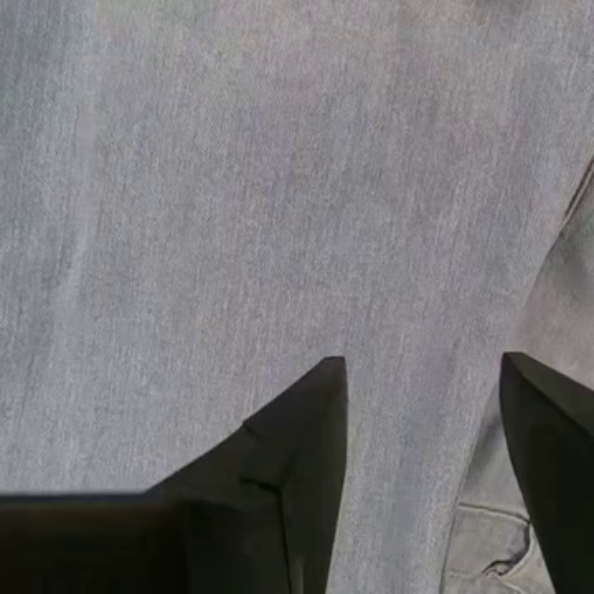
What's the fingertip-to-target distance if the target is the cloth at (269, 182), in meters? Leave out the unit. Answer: 0.141
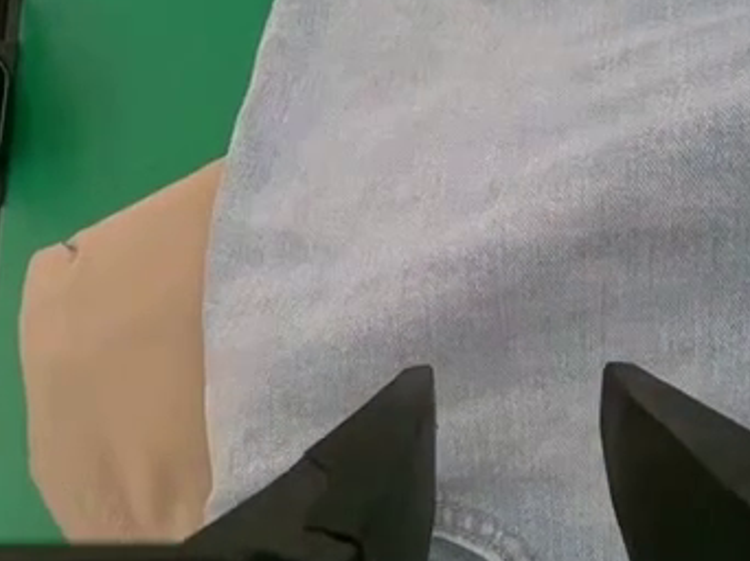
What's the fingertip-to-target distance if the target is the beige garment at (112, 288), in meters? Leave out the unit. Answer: 0.219
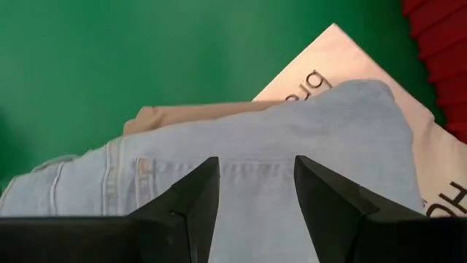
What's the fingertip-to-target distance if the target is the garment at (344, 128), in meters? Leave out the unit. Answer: 0.163
